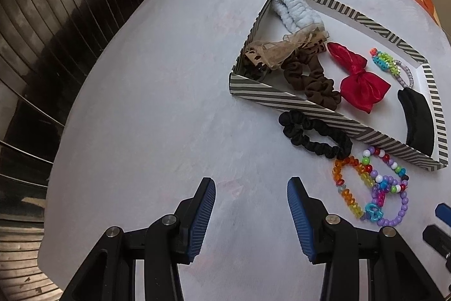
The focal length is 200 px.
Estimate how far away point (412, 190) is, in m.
0.198
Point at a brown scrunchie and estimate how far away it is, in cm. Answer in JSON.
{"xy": [318, 88], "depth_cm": 19.7}
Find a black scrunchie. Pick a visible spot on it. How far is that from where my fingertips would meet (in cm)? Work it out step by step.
Where the fingertips would meet: at (251, 182), depth ≈ 13.1 cm
Black scrunchie: at (291, 119), depth ≈ 18.5 cm
Ahead = object depth − fingertip depth = 18.5 − 13.1 = 5.4 cm
Right of the fingertips ≈ 3.8 cm
Down from the fingertips ≈ -4.6 cm
Total distance = √(ahead² + right² + down²) = √(5.4² + 3.8² + (-4.6)²) = 8.0 cm
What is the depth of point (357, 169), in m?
0.195
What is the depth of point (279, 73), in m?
0.218
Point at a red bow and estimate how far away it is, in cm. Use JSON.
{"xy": [362, 88], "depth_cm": 21.1}
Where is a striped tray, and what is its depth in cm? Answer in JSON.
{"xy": [242, 86], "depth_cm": 18.4}
